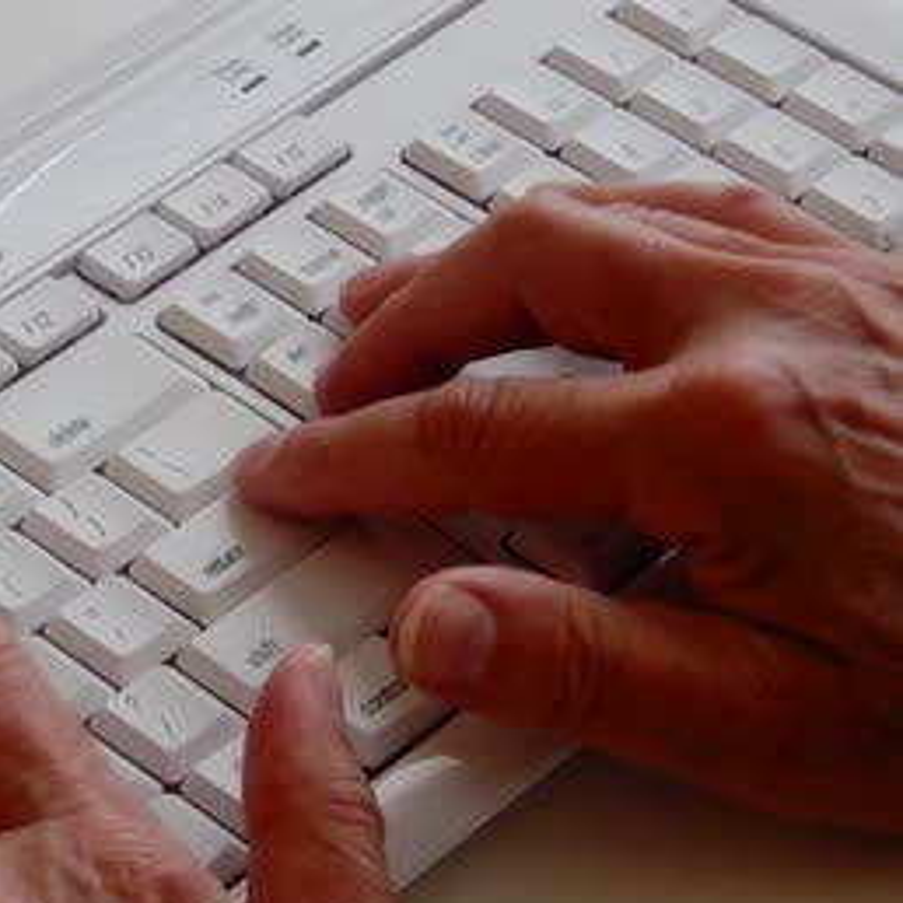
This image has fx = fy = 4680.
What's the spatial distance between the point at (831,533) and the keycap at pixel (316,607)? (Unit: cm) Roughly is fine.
8 centimetres.
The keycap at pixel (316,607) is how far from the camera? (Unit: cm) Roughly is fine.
76 centimetres.
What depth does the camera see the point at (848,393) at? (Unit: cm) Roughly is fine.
78 centimetres.
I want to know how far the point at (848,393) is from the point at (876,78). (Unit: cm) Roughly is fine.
9 centimetres.
